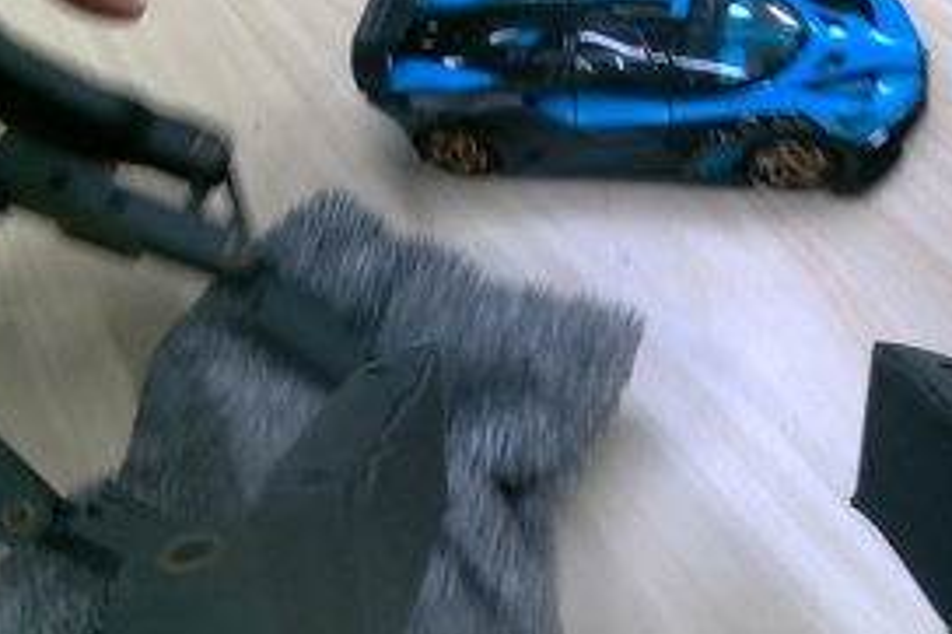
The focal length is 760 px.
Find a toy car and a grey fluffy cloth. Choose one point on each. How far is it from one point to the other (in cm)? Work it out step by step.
Toy car: pixel (719, 64), depth ≈ 19.2 cm
Grey fluffy cloth: pixel (537, 348), depth ≈ 16.9 cm
Difference across the image ≈ 8.4 cm
Depth difference = 19.2 - 16.9 = 2.3 cm
Distance = √(difference across the image² + depth difference²) = √(8.4² + 2.3²) = 8.7 cm
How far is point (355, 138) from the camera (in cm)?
23.9
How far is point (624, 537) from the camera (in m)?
0.169
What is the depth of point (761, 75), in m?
0.190
